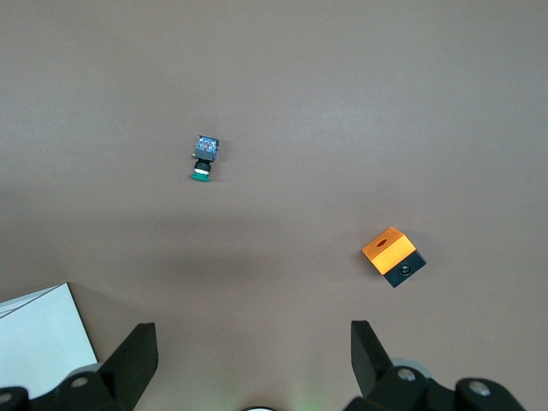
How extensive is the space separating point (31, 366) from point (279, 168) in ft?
1.717

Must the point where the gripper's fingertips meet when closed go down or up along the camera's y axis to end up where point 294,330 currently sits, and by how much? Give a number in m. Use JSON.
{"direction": "down", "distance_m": 0.189}

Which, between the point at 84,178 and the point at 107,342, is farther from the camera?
the point at 107,342

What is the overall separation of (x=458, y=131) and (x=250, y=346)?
57.2 centimetres

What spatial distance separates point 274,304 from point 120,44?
56.5 cm

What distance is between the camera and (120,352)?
124 mm

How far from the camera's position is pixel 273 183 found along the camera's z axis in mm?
621

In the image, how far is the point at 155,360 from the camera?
0.500ft

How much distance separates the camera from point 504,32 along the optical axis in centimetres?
56.8

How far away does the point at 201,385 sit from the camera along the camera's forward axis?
2.257ft

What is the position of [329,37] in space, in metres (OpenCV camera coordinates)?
(0.093, -0.298, 0.579)

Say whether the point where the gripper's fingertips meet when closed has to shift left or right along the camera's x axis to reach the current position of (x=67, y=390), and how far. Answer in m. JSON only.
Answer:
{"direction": "left", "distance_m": 0.053}

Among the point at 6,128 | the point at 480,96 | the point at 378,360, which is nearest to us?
the point at 378,360

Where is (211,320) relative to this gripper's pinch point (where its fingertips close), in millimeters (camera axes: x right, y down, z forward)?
(-120, 169, 501)

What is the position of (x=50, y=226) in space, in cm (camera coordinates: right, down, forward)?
(-44.3, 3.9, 64.6)

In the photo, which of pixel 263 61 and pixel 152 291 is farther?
pixel 152 291

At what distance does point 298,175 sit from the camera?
617 mm

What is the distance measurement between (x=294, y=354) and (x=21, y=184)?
63.4 centimetres

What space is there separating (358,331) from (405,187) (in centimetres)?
52.2

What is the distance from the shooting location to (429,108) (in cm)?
59.1

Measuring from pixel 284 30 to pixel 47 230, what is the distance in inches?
23.30

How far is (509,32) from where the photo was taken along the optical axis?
1.862 feet

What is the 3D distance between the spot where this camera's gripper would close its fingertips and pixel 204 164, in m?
0.468

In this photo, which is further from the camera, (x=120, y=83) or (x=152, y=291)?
(x=152, y=291)

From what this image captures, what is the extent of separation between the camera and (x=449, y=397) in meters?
0.100

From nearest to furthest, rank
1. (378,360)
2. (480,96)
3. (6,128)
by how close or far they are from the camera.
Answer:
(378,360), (480,96), (6,128)

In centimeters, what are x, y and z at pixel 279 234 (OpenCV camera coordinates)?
(0.7, 5.2, 63.4)
